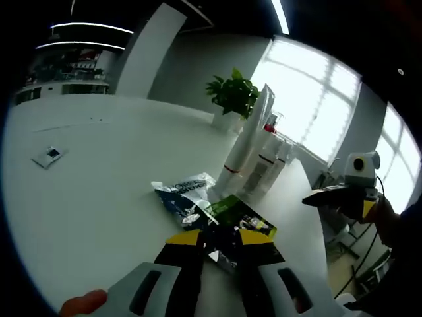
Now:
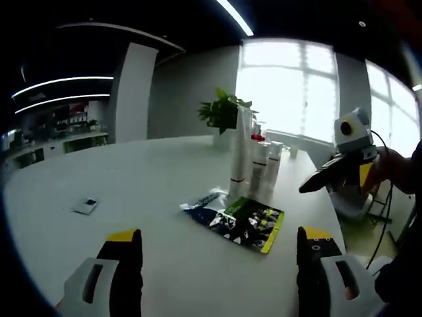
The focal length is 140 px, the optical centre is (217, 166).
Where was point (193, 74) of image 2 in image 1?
[214, 51]
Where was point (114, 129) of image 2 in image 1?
[117, 83]
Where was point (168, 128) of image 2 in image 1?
[171, 96]
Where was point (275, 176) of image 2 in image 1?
[274, 179]
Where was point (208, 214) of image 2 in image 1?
[184, 204]
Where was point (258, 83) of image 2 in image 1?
[276, 80]
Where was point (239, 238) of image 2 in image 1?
[217, 252]
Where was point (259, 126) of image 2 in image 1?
[275, 117]
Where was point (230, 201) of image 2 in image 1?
[215, 195]
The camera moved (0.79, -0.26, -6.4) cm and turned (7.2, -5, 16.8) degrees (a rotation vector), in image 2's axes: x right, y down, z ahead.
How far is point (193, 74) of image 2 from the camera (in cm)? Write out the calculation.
Same point in image 1: (214, 51)
Lens distortion: too large to triangulate
Depth ≈ 243.5 cm
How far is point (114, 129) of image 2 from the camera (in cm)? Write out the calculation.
Same point in image 1: (117, 83)
Lens distortion: too large to triangulate
Depth ≈ 193.9 cm
